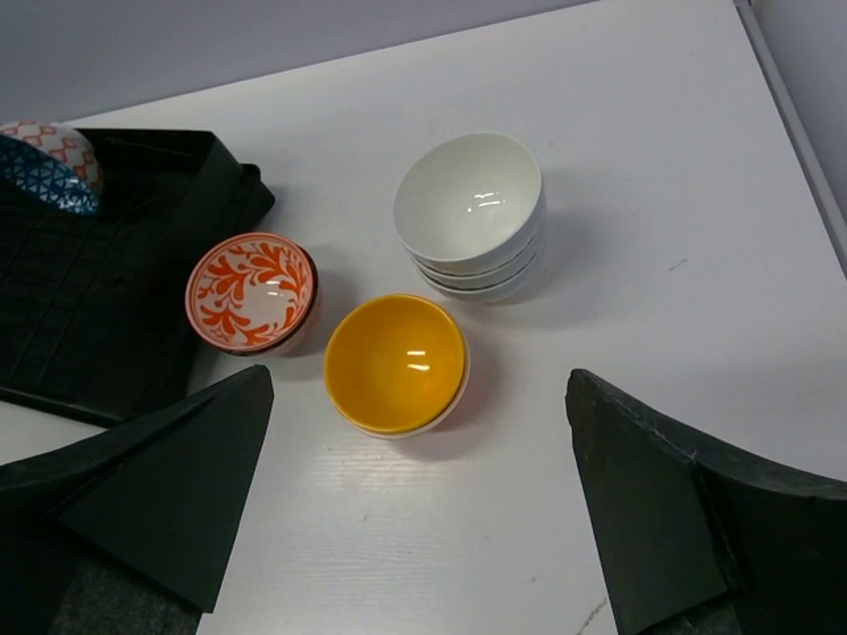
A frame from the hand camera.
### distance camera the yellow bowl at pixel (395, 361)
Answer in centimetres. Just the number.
43.7

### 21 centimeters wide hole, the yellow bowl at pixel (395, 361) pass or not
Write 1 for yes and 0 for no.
1

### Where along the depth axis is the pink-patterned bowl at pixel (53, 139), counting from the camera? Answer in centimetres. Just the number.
51.1

